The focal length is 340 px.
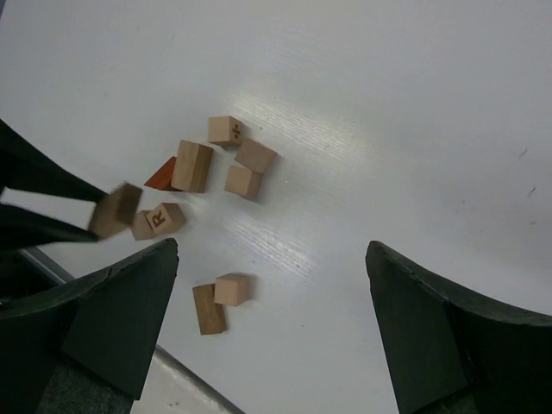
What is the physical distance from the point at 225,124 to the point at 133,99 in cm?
17.9

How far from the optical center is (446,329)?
0.246 feet

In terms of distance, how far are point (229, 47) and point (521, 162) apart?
0.350m

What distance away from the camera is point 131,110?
47.9 cm

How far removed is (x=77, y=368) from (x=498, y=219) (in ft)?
1.156

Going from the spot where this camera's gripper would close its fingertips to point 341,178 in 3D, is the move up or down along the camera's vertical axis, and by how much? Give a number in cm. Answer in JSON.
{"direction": "up", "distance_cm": 4.8}

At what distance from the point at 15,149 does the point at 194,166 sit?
199 mm

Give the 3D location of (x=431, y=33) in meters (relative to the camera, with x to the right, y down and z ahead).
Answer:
(0.152, -0.176, 0.344)

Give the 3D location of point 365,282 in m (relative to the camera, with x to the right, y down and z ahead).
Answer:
(0.089, 0.083, 0.364)

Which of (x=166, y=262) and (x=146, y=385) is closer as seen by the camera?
(x=166, y=262)

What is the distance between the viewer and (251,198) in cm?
41.2

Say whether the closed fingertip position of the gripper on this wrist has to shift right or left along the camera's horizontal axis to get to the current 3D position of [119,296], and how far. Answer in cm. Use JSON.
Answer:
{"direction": "left", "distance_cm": 4.2}

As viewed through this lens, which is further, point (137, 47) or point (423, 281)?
point (137, 47)

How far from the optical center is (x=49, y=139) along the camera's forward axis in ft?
1.765

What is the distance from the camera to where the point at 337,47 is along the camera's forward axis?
1.239 feet

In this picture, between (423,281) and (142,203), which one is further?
(142,203)

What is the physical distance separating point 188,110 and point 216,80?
0.055m

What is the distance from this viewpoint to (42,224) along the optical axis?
0.797 ft

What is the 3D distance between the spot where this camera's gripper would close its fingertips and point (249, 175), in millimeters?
238

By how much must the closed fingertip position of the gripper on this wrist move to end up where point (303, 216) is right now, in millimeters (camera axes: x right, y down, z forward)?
(29, -6, 240)

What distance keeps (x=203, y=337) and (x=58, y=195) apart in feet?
0.878

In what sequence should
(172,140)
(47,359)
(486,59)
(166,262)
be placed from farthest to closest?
(172,140)
(486,59)
(166,262)
(47,359)

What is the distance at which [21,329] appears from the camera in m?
0.062

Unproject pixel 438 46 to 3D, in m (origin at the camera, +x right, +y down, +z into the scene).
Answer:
(0.158, -0.162, 0.341)

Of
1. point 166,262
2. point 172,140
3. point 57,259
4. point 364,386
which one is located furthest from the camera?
point 57,259

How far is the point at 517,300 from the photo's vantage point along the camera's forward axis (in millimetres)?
315

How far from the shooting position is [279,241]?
1.309 feet
